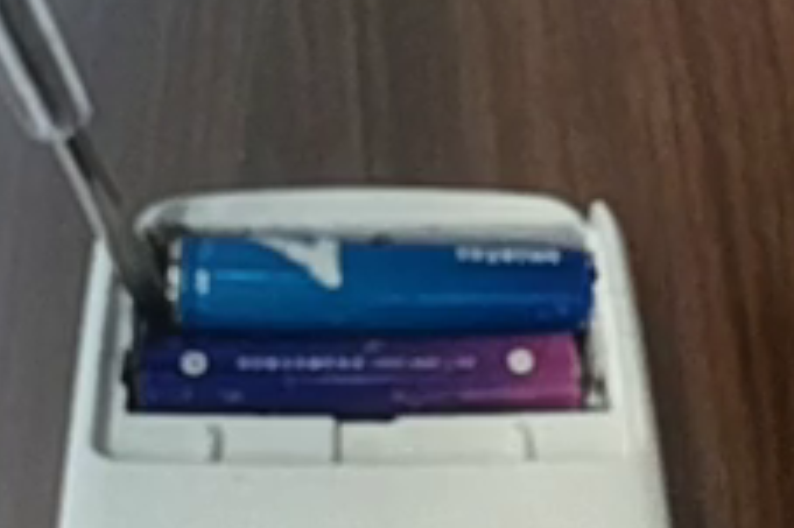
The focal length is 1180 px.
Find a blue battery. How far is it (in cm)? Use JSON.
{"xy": [239, 284], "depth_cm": 11.2}
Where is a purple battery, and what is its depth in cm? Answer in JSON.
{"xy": [183, 372], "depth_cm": 10.6}
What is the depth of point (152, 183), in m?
0.259
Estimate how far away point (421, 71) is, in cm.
18.8
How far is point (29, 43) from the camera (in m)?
0.098
